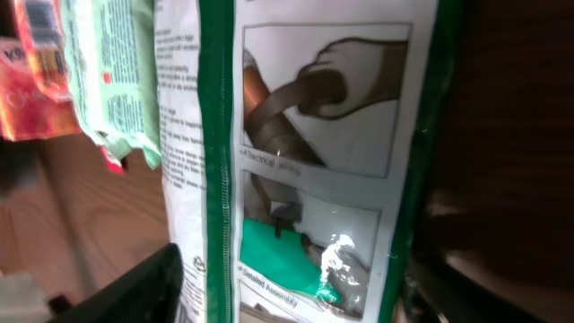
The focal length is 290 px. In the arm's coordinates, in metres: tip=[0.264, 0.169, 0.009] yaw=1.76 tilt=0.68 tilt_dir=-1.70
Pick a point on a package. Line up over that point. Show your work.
Package: pixel (108, 25)
Spot straight below the gripper: (287, 264)
Gap right in the image ≈ -0.108 m
Gap up in the image ≈ 0.087 m
Image right, in the arm's axes = (cos(yaw), sin(yaw)) = (cos(1.76), sin(1.76)) = (-0.188, 0.982)
Image up, in the arm's axes = (-sin(yaw), cos(yaw)) = (-0.982, -0.188)
Move = gap right × image right + gap up × image up = -0.108 × (-0.188, 0.982) + 0.087 × (-0.982, -0.188) = (-0.065, -0.122) m
New position = tip + move = (0.264, 0.169) + (-0.065, -0.122) = (0.199, 0.047) m
Length of the move = √((-0.065)² + (-0.122)²) = 0.138 m
Lined up to begin with (within 0.02 m)? 0.138 ≥ 0.02, so no
